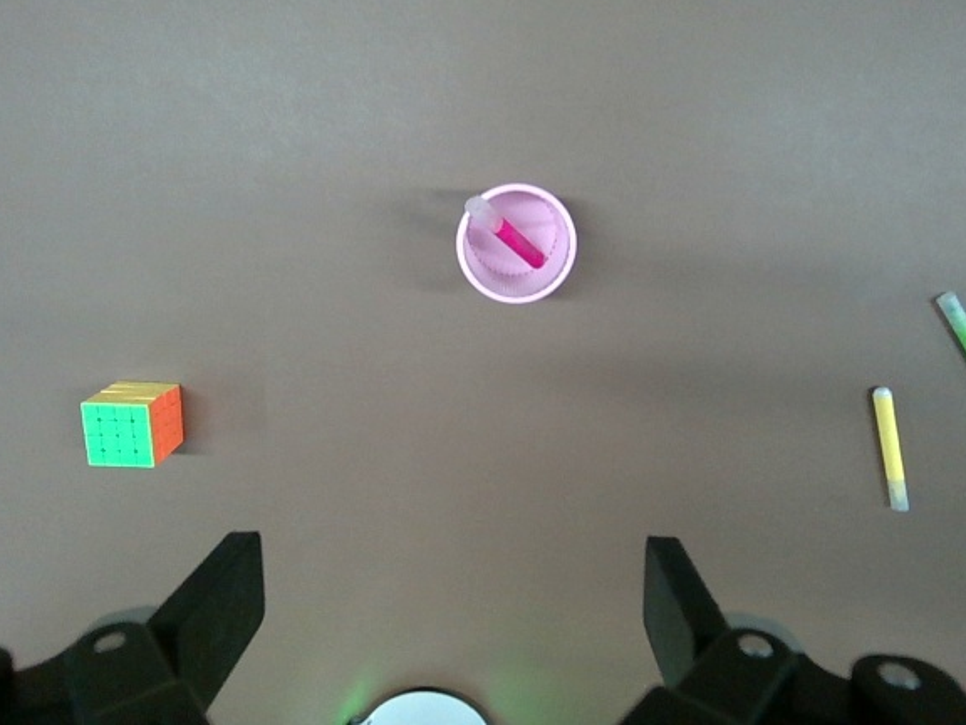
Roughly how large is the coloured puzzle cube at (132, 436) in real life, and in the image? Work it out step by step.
Physical size ~ 8.0 cm
Edge pixels: (132, 381), (132, 467)
Apparent size = 467 - 381 = 86 px
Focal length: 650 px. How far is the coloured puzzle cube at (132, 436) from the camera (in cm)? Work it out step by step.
Distance from the camera = focal length * physical size / apparent size = 650 * 8.0 / 86 = 60.5 cm
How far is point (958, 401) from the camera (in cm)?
62.5
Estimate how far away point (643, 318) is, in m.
0.604
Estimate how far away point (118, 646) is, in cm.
10.3
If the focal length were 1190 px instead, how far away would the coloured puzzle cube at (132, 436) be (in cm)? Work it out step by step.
Distance from the camera = focal length * physical size / apparent size = 1190 * 8.0 / 86 = 110.7 cm
